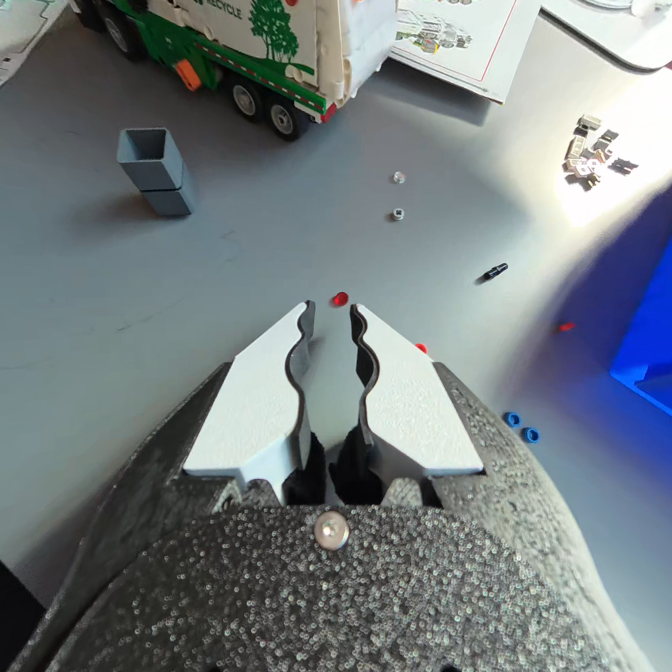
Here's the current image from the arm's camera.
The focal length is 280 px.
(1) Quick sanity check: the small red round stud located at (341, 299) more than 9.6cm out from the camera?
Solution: Yes
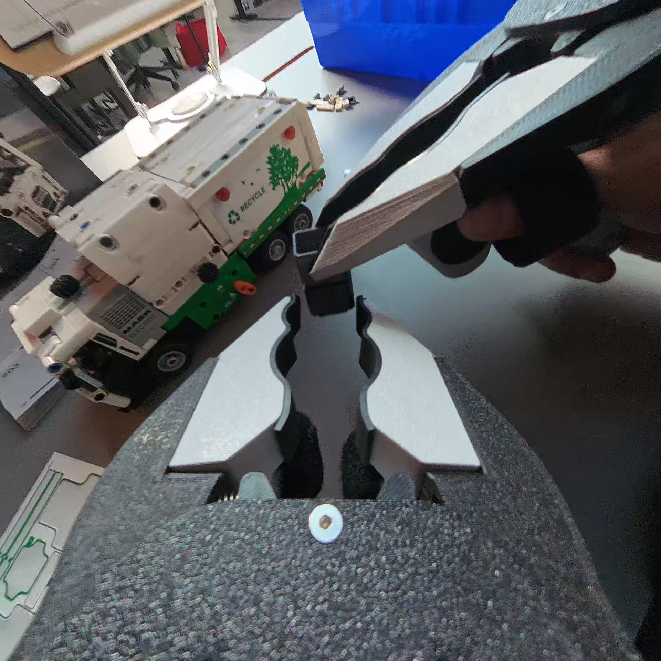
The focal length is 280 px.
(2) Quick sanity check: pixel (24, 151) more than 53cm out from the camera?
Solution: No
